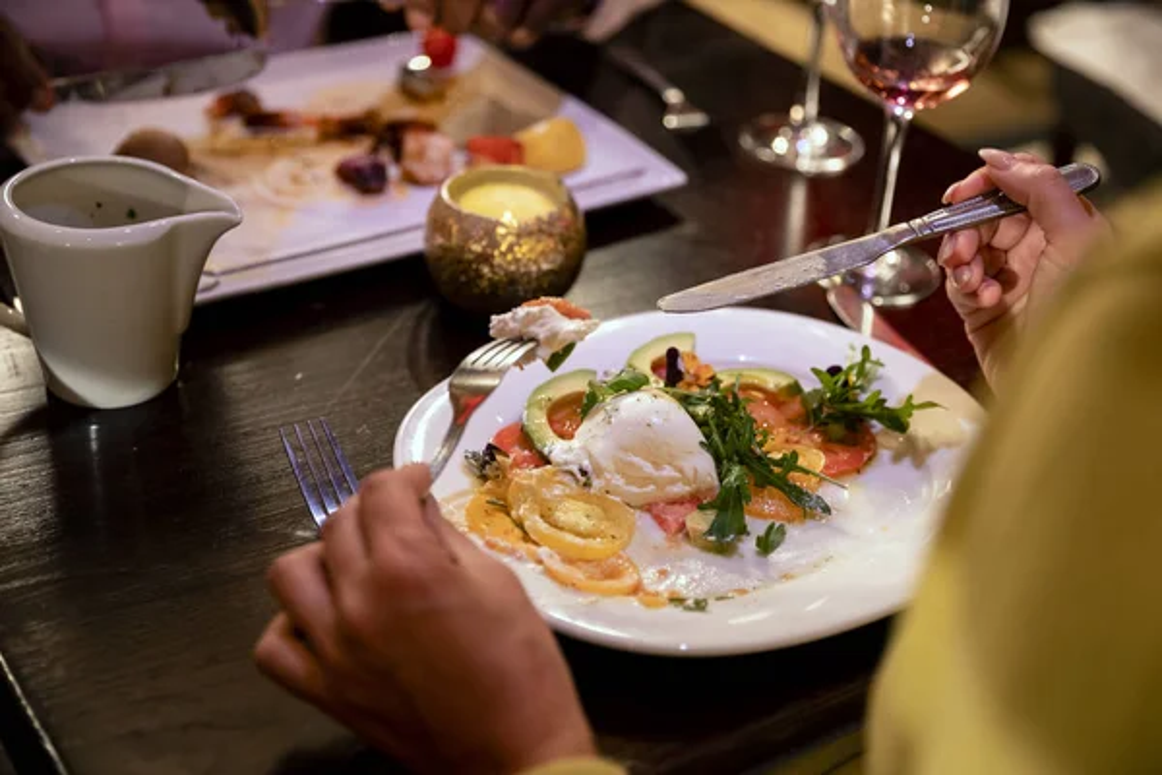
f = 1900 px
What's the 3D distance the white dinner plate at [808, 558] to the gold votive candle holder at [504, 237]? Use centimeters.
26.0

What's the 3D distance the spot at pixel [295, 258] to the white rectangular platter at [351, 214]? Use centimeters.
6.5

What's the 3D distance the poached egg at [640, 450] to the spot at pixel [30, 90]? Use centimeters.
53.3

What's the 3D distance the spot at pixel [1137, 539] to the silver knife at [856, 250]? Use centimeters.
35.2

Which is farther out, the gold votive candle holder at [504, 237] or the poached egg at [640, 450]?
gold votive candle holder

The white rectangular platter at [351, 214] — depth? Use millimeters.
1108

